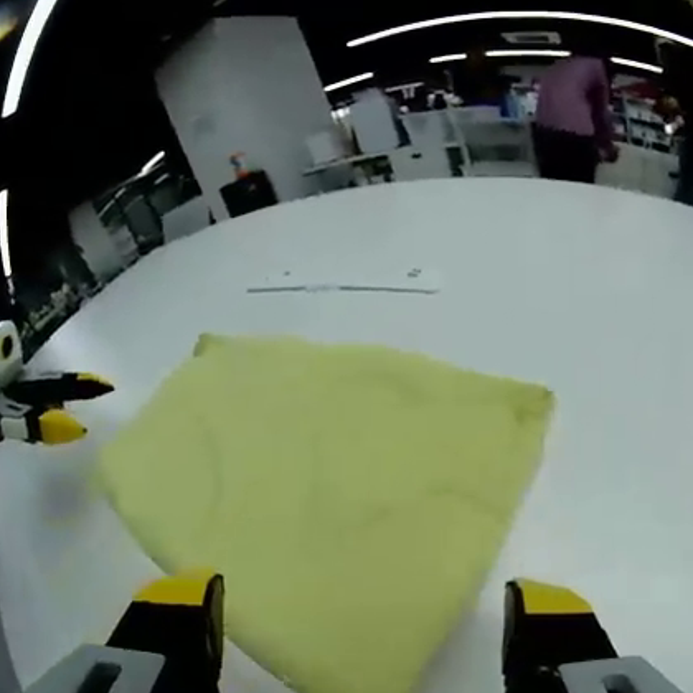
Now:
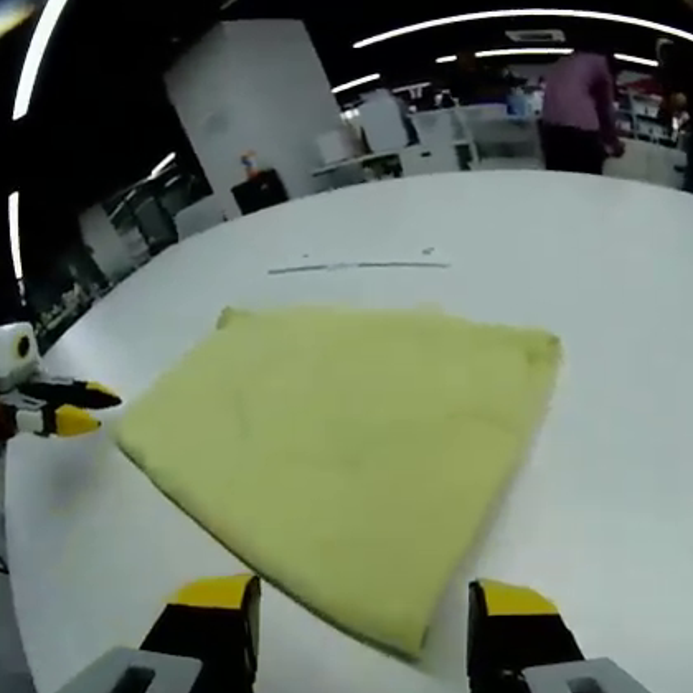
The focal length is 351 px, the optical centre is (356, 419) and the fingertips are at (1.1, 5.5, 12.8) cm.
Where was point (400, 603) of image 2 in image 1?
[376, 678]
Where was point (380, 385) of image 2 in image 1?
[357, 443]
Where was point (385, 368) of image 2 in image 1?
[363, 423]
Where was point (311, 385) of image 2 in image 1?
[285, 437]
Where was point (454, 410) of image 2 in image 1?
[435, 478]
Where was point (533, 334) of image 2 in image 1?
[524, 387]
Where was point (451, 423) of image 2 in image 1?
[431, 494]
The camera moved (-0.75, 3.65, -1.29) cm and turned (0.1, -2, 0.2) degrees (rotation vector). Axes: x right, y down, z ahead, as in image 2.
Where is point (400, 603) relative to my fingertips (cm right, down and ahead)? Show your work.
Match in image 1: (376, 678)
Lens distortion: too large to triangulate
Depth by eye ≈ 13.4 cm
Right of the camera ≈ 1.9 cm
Down from the camera ≈ 7.9 cm
From the fingertips = (right, down, depth) - fingertips = (1.9, 7.9, 13.4) - (1.1, 5.5, 12.8) = (0.8, 2.4, 0.6) cm
Is that point where the fingertips would close? no
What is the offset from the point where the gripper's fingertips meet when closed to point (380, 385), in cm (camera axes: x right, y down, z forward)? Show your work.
Match in image 1: (357, 443)
Lens distortion: small
Corrected for the turn = (357, 443) rotated by (-0.1, 2, -0.2) degrees = (369, 444)
Parallax in y = 444 - 385 = 59 px
Pixels from centre = 444 - 419 = 25 px
Depth = (focal length × move down - pixels from centre × move ahead) / parallax = (351 × 3.65 - 25 × (-1.29)) / 59 = (1281.15 - (-32.25)) / 59 = 1313.4 / 59 = 22.3 cm
Right of the camera = (x - centre x) × depth / focal length = (380 - 356) × 22.3 / 351 = 1.5 cm
Down from the camera = (y - centre y) × depth / focal length = (385 - 419) × 22.3 / 351 = -2.2 cm
From the fingertips = (right, down, depth) - fingertips = (1.5, -2.2, 22.3) - (1.1, 5.5, 12.8) = (0.4, -7.7, 9.5) cm
Is that point where the fingertips would close? no
